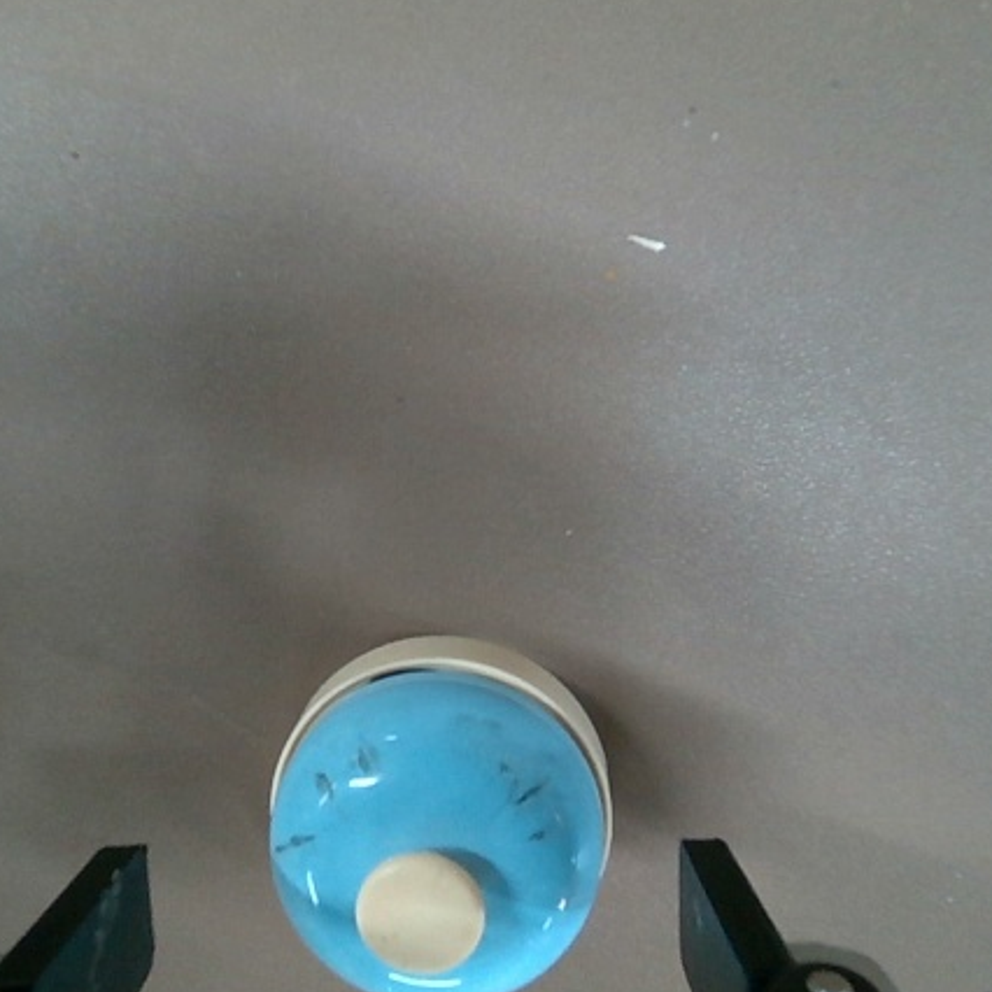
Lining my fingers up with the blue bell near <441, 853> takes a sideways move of 0.2 inches to the right.
